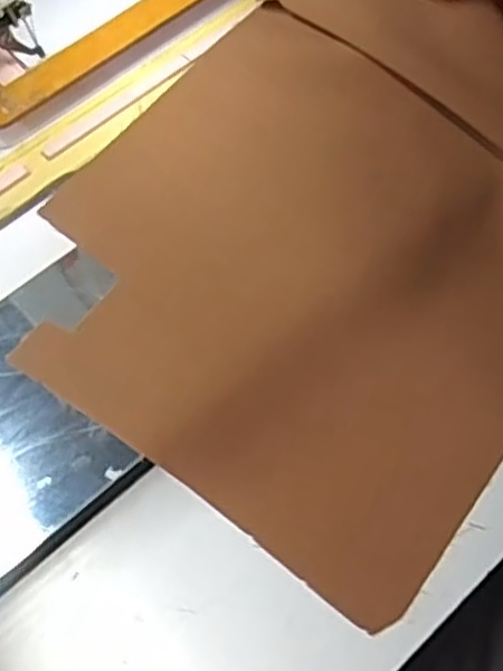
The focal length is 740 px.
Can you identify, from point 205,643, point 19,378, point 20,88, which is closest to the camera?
point 205,643

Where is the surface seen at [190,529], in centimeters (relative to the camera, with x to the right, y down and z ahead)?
(-2.9, 9.5, 38.2)

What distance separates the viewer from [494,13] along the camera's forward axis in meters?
0.41

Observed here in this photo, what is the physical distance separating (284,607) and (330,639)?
0.03 metres

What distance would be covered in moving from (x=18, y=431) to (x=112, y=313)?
0.08 metres

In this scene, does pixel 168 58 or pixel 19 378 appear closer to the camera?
pixel 19 378

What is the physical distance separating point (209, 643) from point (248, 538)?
50 mm

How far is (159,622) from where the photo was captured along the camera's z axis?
371 mm

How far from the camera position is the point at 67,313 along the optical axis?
41.6 centimetres

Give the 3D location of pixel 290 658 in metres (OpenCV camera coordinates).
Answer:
(0.019, 0.149, 0.359)

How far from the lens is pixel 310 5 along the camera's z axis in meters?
0.46

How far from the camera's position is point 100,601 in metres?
0.38

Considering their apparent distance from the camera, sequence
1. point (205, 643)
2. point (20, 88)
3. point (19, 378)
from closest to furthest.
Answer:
point (205, 643) → point (19, 378) → point (20, 88)

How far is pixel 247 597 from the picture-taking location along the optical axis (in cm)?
37.0

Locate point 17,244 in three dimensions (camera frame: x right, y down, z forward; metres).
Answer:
(-0.132, -0.053, 0.431)

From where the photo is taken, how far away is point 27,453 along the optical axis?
15.30 inches

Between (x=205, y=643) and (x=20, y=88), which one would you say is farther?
(x=20, y=88)

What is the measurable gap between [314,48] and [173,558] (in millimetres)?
310

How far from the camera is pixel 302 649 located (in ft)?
1.18

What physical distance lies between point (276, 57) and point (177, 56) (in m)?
0.07

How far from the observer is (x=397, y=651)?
0.35 m

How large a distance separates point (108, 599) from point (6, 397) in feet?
0.38

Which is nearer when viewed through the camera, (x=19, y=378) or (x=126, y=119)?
(x=19, y=378)
